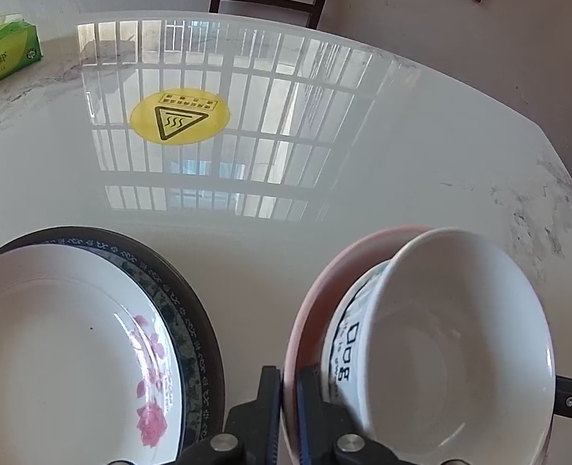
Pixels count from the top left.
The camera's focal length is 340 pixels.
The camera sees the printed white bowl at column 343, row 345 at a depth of 0.10 m.
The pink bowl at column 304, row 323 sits 0.12 m from the camera.
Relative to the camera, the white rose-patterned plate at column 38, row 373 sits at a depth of 0.15 m.
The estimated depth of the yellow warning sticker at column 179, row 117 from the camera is 0.32 m.
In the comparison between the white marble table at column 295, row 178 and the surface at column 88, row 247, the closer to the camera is the surface at column 88, row 247.
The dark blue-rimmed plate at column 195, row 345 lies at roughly 0.17 m from the camera.
